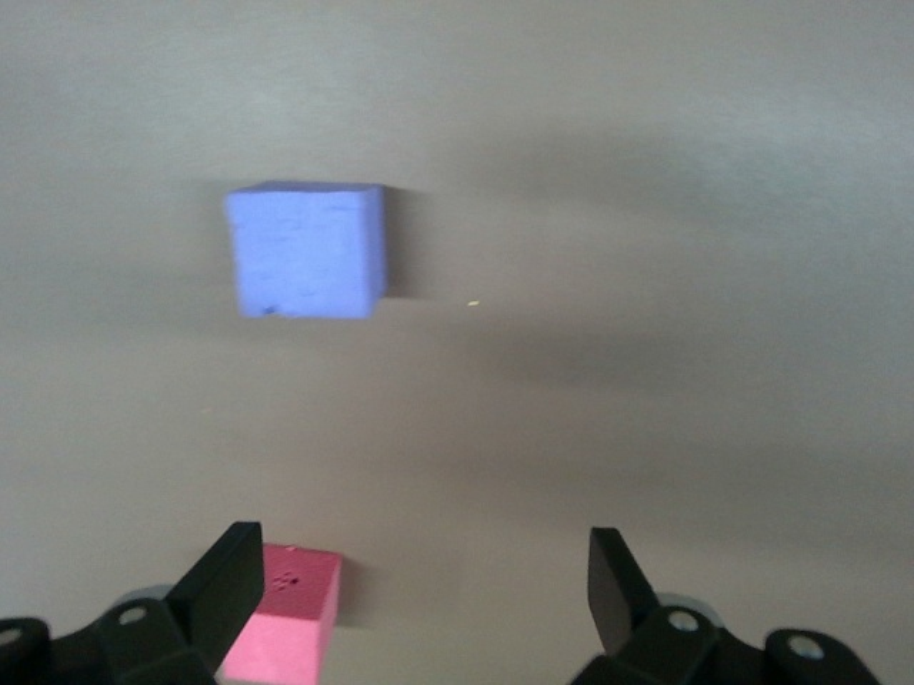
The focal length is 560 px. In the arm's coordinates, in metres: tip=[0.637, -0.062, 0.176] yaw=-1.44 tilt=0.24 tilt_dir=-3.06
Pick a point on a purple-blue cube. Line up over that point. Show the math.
Purple-blue cube: pixel (306, 239)
Going straight down, the gripper lands at: (447, 355)
Gap right in the image ≈ -0.060 m
Gap up in the image ≈ 0.080 m
Image right, in the arm's axes = (cos(yaw), sin(yaw)) = (cos(-1.44), sin(-1.44)) = (0.130, -0.991)
Image up, in the arm's axes = (-sin(yaw), cos(yaw)) = (0.991, 0.130)
Move = gap right × image right + gap up × image up = -0.060 × (0.130, -0.991) + 0.080 × (0.991, 0.130) = (0.071, 0.070) m
Target = tip + move = (0.637, -0.062) + (0.071, 0.070) = (0.708, 0.008) m
Distance to move = √(0.071² + 0.070²) = 0.100 m
Lined up already (within 0.02 m)? 0.100 ≥ 0.02, so no
